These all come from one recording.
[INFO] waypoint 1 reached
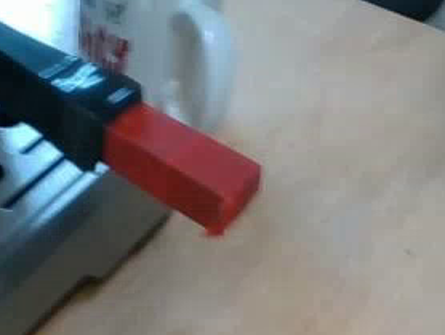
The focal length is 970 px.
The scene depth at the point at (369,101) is 594 millimeters.
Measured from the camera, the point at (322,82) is 604 millimeters away.
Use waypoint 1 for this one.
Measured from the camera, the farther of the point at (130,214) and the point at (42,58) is the point at (130,214).
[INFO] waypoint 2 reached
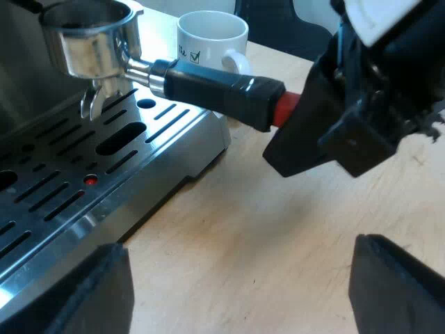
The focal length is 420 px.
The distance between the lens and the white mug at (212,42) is 449 millimeters.
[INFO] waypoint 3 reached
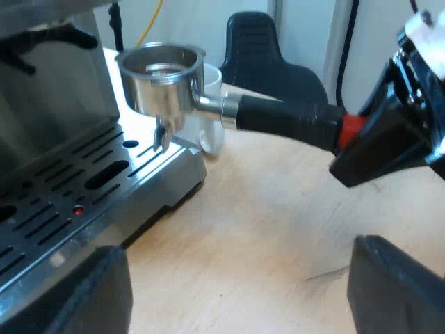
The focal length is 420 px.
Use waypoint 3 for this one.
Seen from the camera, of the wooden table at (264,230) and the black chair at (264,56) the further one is the black chair.
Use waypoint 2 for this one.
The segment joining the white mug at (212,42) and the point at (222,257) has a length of 231 millimeters.
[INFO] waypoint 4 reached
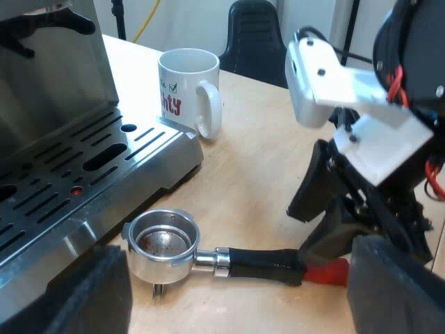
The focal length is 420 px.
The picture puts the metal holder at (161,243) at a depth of 364 millimeters.
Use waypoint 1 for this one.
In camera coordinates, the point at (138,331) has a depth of 433 millimeters.
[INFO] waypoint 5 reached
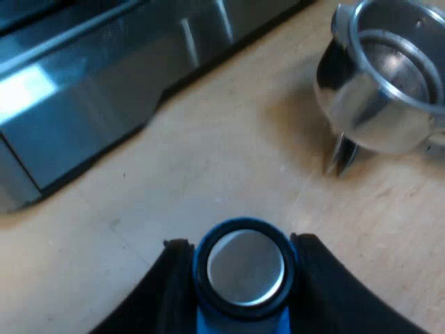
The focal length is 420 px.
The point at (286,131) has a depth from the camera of 219 millimeters.
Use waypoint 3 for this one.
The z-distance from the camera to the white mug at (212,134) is 527 millimeters.
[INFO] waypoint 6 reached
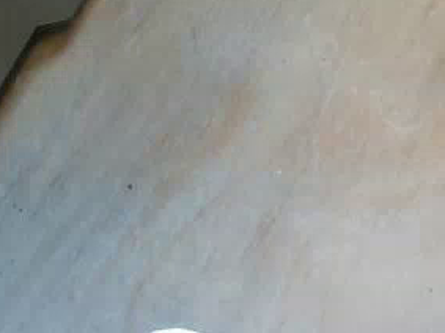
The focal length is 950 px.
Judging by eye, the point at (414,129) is 240 millimeters from the camera.
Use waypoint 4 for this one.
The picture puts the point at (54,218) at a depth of 367 millimeters.
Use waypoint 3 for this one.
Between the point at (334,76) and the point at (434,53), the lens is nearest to the point at (434,53).
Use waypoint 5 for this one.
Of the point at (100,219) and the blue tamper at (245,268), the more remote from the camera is the point at (100,219).
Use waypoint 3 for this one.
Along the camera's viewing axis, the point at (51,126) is 443 millimeters out.
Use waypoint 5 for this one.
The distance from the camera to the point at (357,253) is 192 millimeters.
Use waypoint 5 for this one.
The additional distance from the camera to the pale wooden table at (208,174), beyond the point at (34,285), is 34 millimeters.
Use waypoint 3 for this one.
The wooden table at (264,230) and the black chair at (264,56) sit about 823 millimeters from each other.
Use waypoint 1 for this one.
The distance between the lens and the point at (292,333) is 445 millimeters.
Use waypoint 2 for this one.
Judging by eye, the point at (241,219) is 386 millimeters from the camera.
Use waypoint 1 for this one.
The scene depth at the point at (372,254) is 493 millimeters.
